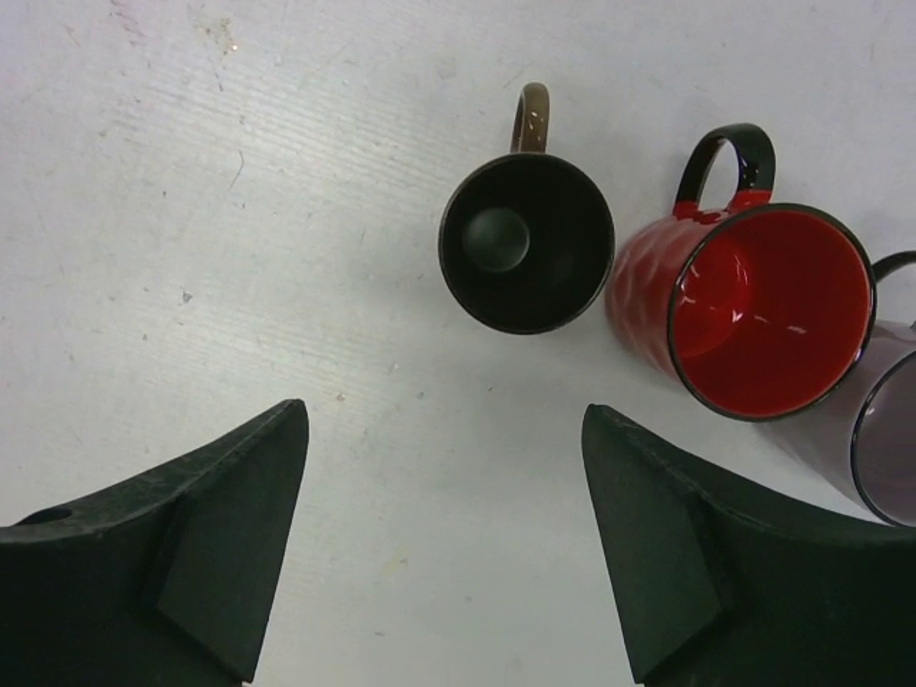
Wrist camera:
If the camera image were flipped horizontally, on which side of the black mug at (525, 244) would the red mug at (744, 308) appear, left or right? Left
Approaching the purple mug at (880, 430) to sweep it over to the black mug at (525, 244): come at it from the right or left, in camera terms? Right
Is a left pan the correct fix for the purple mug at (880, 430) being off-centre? No
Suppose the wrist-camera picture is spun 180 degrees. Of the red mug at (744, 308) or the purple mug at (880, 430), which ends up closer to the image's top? The purple mug
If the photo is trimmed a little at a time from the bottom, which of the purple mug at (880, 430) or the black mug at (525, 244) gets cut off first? The purple mug
